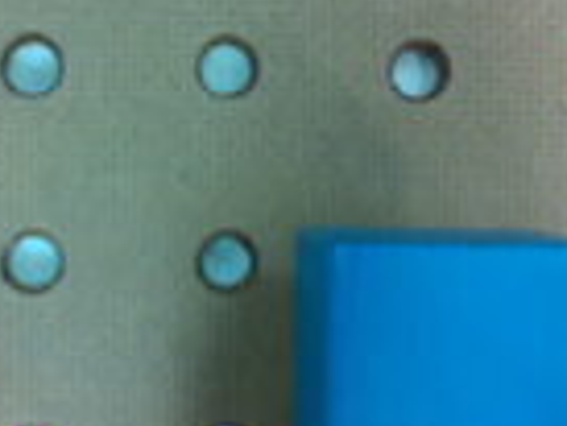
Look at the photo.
- How much further from the camera does the point at (31, 337) appear to be than the point at (436, 283) (m)? Tell me briefly.
- The point at (31, 337) is 0.027 m farther back.
- How much further from the camera does the point at (105, 126) appear to be than the point at (341, 328) (m)? Tell me briefly.
- The point at (105, 126) is 0.028 m farther back.
- How much further from the camera does the point at (26, 109) appear to be than the point at (449, 316) (m)? Tell me briefly.
- The point at (26, 109) is 0.026 m farther back.
- Please determine how far apart the point at (341, 328) and the point at (31, 337) are. In m, please. Tell me briefly.
- Approximately 0.047 m.
- Based on this photo, what's the distance between the point at (105, 126) and the point at (26, 109) (m)? Tell me briefly.
- 0.010 m or so.
- Compute the depth of the point at (440, 134) in camera coordinates. In m, please. Tell me briefly.
- The point at (440, 134) sits about 0.166 m away.
